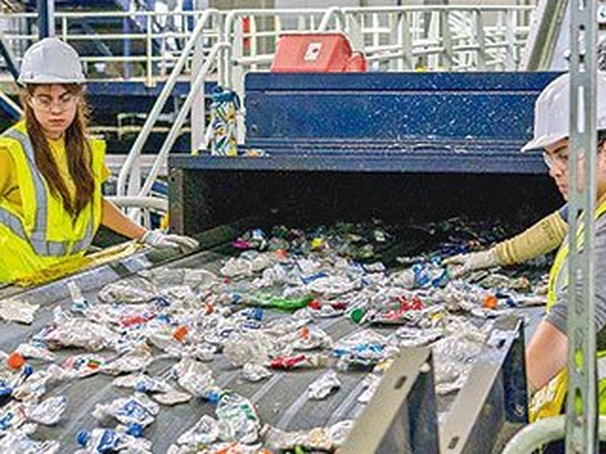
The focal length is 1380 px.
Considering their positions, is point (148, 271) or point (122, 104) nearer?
point (148, 271)

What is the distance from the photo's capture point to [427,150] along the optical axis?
536cm

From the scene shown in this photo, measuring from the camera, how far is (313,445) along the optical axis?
3032 millimetres

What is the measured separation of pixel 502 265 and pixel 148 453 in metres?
2.30

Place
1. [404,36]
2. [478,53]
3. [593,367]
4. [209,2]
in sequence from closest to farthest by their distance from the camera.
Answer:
[593,367] < [404,36] < [478,53] < [209,2]

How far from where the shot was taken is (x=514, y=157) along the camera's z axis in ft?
16.7

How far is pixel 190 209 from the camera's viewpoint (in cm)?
552

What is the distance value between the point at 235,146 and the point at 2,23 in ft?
39.5

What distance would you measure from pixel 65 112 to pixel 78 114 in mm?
121

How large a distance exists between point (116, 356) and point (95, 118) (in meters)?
12.3

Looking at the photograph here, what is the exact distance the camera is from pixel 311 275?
4970mm

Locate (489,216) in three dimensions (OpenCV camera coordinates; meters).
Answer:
(0.81, -0.04, 5.99)

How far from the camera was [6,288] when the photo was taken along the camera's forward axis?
4.50m

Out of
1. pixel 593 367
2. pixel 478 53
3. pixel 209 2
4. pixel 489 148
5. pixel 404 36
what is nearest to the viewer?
pixel 593 367

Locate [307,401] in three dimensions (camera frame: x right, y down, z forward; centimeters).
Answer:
(1, 43, 340)

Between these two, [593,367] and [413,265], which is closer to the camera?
[593,367]

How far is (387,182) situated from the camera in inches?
241

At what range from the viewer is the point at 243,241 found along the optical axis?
551cm

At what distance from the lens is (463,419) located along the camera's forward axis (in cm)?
281

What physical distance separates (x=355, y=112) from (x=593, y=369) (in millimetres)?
3617

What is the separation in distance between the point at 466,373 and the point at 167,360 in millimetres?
847

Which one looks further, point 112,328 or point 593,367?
point 112,328

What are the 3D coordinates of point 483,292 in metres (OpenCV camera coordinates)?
(0.61, 0.22, 4.64)
